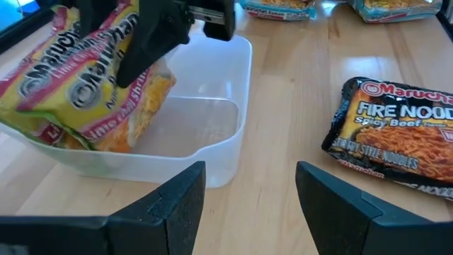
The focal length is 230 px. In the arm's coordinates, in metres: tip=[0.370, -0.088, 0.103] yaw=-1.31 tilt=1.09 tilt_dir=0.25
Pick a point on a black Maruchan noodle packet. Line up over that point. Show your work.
Black Maruchan noodle packet: at (389, 139)
Going straight down, the gripper lands at: (240, 240)
Gap right in the image ≈ 0.138 m
Gap up in the image ≈ 0.074 m
Image right, in the arm's axes = (cos(yaw), sin(yaw)) = (cos(-1.31), sin(-1.31)) = (0.258, -0.966)
Image up, in the arm's axes = (-sin(yaw), cos(yaw)) = (0.966, 0.258)
Move = gap right · image right + gap up · image up = 0.138 · (0.258, -0.966) + 0.074 · (0.966, 0.258) = (0.107, -0.114) m
Target = tip + move = (0.370, -0.088) + (0.107, -0.114) = (0.477, -0.202) m
Length of the move = √(0.107² + (-0.114)²) = 0.156 m
Lined up already (within 0.02 m)? 0.156 ≥ 0.02, so no
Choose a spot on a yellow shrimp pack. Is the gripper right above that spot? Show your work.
Yellow shrimp pack: at (104, 112)
Going straight down, the gripper lands at: (240, 240)
Gap right in the image ≈ -0.111 m
Gap up in the image ≈ 0.076 m
Image right, in the arm's axes = (cos(yaw), sin(yaw)) = (cos(-1.31), sin(-1.31)) = (0.258, -0.966)
Image up, in the arm's axes = (-sin(yaw), cos(yaw)) = (0.966, 0.258)
Move = gap right · image right + gap up · image up = -0.111 · (0.258, -0.966) + 0.076 · (0.966, 0.258) = (0.045, 0.127) m
Target = tip + move = (0.370, -0.088) + (0.045, 0.127) = (0.415, 0.039) m
Length of the move = √(0.045² + 0.127²) = 0.135 m
Lined up (within 0.02 m)? 0.135 ≥ 0.02, so no
